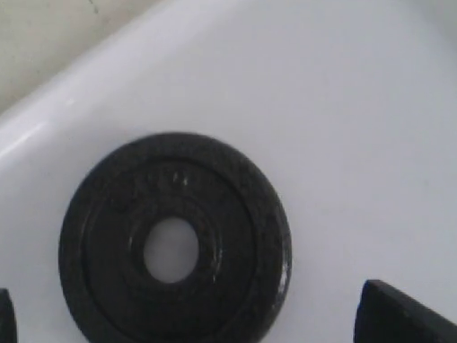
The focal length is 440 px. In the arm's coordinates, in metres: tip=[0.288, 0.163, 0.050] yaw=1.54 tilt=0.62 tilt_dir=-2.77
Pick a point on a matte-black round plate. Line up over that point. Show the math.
Matte-black round plate: pixel (109, 260)
Spot straight below the gripper: (215, 313)
Error right in the picture ≈ -0.042 m
Error up in the picture ≈ 0.019 m
Picture right, in the arm's axes = (cos(yaw), sin(yaw)) = (cos(1.54), sin(1.54)) = (0.031, 1.000)
Picture up, in the arm's axes = (-sin(yaw), cos(yaw)) = (-1.000, 0.031)
Move = error right * picture right + error up * picture up = -0.042 * (0.031, 1.000) + 0.019 * (-1.000, 0.031) = (-0.020, -0.041) m
Goal = tip + move = (0.288, 0.163) + (-0.020, -0.041) = (0.268, 0.122) m
Length of the move = sqrt((-0.020)^2 + (-0.041)^2) = 0.046 m
Lined up already (within 0.02 m)? 0.046 >= 0.02, so no
